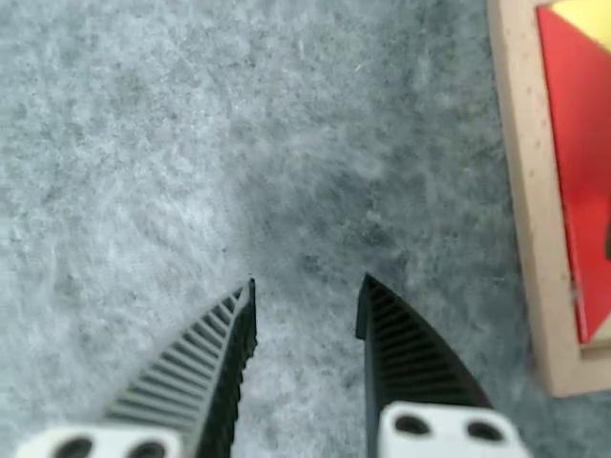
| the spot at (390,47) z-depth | 12.9 cm |
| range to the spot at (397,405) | 8.1 cm |
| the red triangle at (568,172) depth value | 12.2 cm |
